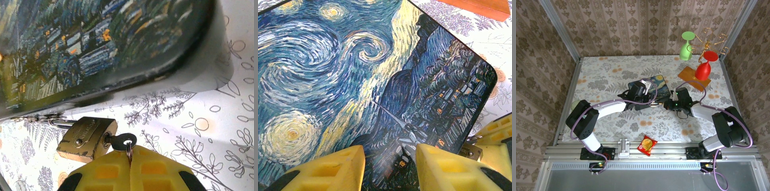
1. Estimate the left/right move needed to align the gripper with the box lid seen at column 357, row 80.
left: 2.3 centimeters
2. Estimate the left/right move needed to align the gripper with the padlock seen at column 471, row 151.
right: 7.1 centimeters
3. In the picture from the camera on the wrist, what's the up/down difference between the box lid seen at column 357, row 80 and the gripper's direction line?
up: 3.2 centimeters
